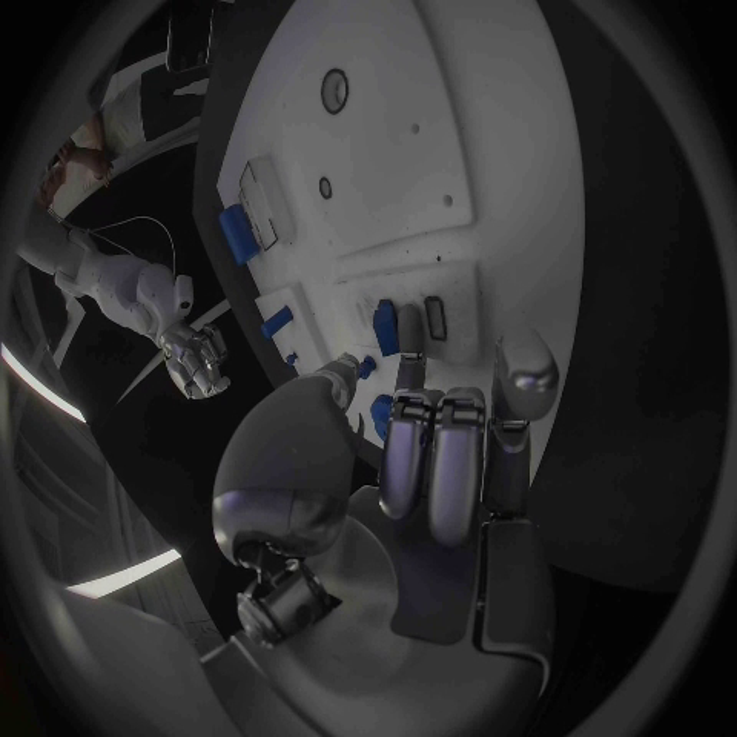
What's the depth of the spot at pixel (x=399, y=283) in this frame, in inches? 4.8
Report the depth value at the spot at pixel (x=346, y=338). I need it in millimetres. 211
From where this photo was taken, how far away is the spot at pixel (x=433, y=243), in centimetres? 10.2
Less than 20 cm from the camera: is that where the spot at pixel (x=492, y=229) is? yes
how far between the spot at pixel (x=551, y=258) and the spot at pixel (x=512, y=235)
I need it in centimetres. 2.0
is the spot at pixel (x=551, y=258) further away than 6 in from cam no
